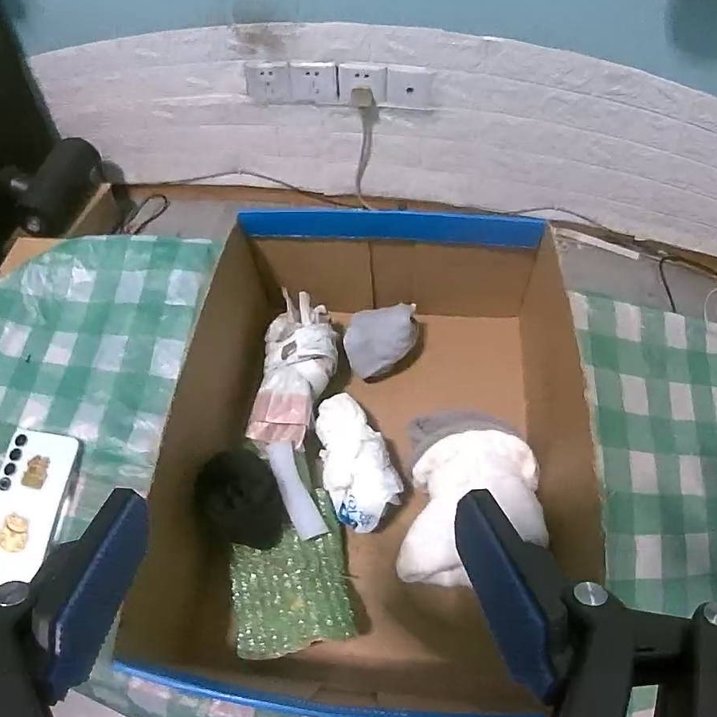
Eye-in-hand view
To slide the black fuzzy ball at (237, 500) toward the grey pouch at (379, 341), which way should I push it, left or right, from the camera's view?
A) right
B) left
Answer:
A
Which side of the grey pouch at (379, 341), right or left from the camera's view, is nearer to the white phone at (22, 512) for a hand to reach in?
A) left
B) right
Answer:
A
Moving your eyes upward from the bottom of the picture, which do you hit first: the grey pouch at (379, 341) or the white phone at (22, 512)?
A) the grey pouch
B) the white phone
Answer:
B
